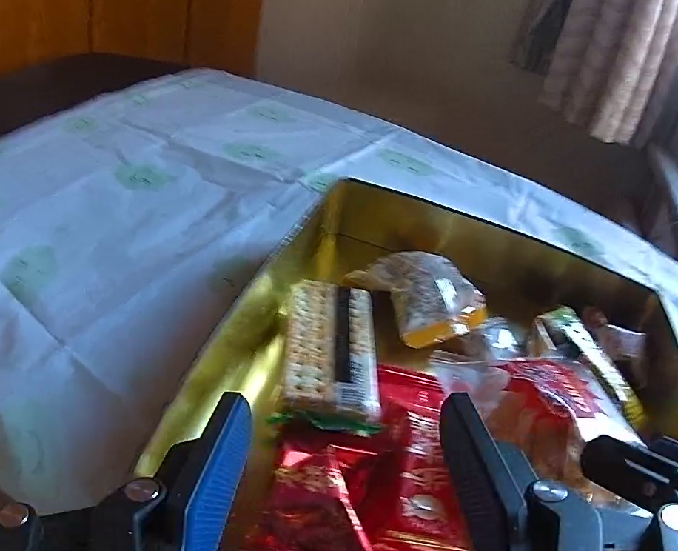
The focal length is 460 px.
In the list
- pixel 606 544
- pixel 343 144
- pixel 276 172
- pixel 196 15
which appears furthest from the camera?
pixel 196 15

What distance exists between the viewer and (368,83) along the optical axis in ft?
4.979

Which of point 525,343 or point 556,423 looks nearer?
point 556,423

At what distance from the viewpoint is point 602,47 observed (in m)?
0.850

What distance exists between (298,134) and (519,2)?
3.465 ft

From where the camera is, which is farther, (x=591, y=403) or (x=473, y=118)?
(x=473, y=118)

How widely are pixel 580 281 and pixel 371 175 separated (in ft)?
0.772

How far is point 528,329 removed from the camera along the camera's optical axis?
1.036ft

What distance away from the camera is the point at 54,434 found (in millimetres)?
196

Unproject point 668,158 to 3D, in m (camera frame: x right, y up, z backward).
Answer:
(0.823, 0.298, -0.889)

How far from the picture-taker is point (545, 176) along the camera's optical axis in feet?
4.402

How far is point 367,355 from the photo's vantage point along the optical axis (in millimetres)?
239

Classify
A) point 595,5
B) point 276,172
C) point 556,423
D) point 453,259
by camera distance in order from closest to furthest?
point 556,423
point 453,259
point 276,172
point 595,5

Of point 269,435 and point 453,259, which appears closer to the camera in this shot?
point 269,435

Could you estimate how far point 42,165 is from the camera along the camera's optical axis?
395 mm

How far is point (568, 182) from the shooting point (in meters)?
1.305

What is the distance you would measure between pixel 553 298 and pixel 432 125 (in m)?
1.255

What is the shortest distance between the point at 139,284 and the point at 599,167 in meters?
1.374

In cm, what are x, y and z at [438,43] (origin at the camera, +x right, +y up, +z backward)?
(32.1, 75.4, -130.9)

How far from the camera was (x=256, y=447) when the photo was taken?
21.5 centimetres

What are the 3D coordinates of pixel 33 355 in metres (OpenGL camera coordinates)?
(-0.187, -0.048, -0.228)

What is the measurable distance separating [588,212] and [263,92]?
0.476 meters

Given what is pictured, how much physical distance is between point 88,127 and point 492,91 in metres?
1.214
